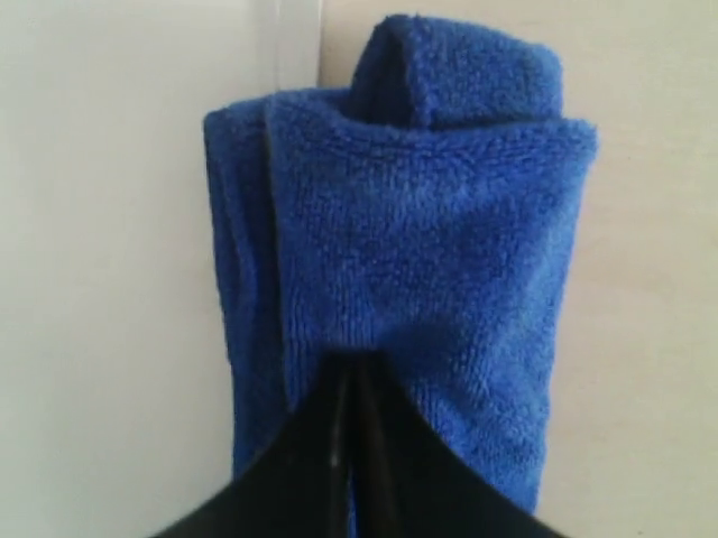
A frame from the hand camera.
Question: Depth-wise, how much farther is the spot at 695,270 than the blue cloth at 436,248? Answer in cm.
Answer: Around 5 cm.

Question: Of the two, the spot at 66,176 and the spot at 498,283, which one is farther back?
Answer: The spot at 66,176.

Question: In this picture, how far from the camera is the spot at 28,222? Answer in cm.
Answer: Around 15 cm.

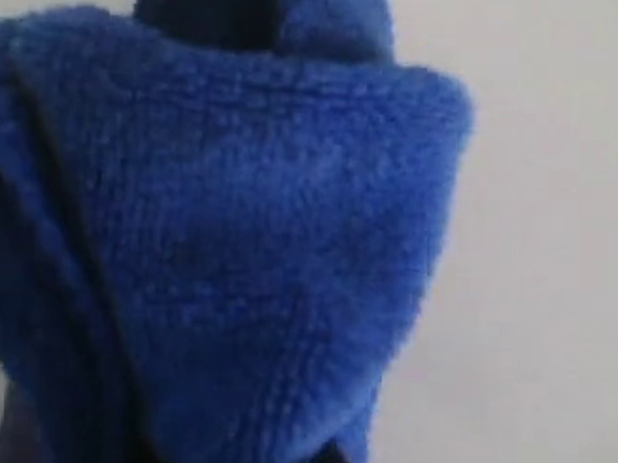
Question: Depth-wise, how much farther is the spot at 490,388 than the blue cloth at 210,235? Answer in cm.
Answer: Around 7 cm.

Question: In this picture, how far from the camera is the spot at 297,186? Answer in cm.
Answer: Around 10 cm.

